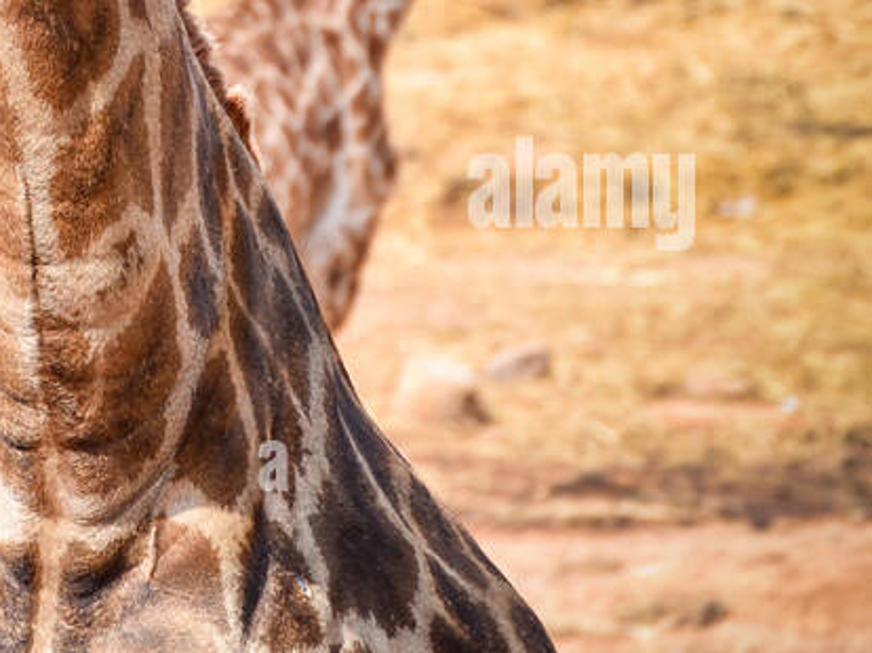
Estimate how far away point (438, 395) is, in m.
17.69
